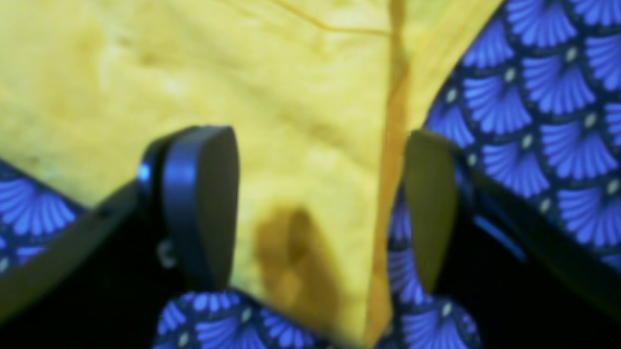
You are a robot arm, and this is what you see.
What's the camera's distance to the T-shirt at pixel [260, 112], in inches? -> About 6.2 in.
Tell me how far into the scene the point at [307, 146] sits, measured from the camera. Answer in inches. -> Estimated at 6.1 in.
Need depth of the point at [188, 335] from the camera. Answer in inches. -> It's about 6.5 in away.
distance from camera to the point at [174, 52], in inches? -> Around 6.3 in.
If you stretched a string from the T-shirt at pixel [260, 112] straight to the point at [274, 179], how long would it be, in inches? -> It's about 1.1 in.
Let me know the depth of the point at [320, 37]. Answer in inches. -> It's 6.0 in away.
